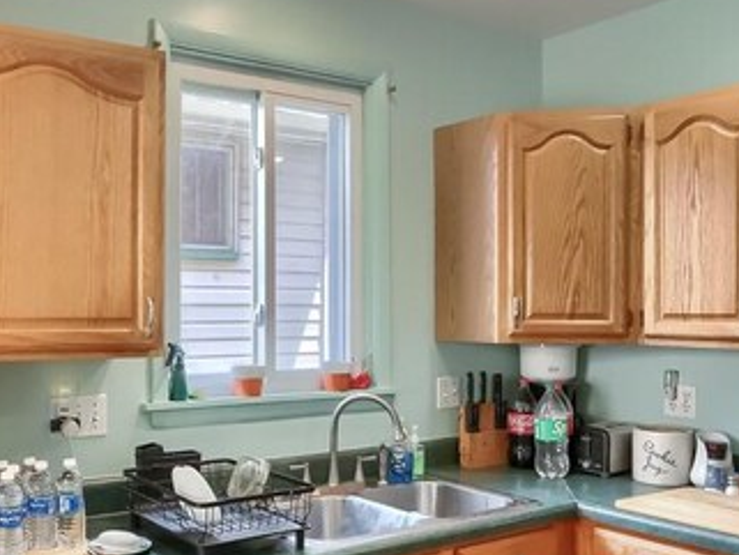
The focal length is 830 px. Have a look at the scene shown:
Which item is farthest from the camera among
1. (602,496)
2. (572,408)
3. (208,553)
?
(572,408)

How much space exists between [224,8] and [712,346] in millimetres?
1790

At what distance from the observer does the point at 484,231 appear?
290cm

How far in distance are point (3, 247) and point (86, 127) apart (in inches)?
13.6

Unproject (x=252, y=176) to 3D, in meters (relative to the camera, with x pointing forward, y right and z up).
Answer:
(2.65, -0.38, 0.32)

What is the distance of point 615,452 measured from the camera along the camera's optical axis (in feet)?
9.62

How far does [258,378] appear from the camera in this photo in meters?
2.55

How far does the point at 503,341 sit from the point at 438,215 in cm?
53

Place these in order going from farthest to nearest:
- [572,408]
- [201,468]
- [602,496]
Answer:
[572,408]
[602,496]
[201,468]

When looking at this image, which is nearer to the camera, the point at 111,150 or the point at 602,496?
the point at 111,150

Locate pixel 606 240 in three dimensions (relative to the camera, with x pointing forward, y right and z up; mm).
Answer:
(2887, 766, 118)

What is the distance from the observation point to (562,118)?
288 cm

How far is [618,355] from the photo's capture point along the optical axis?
10.5 ft

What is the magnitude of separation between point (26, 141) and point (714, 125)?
1971mm

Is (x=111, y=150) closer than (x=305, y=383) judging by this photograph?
Yes

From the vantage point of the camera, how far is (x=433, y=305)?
3.08 metres

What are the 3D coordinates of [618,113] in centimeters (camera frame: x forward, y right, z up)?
(289, 80, 53)

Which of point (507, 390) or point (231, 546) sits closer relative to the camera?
point (231, 546)

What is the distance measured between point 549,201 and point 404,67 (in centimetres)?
70

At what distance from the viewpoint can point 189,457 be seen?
2.18 meters

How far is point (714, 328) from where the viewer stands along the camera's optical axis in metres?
2.62

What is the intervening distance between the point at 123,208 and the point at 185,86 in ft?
2.32

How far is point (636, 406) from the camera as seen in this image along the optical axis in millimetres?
3146
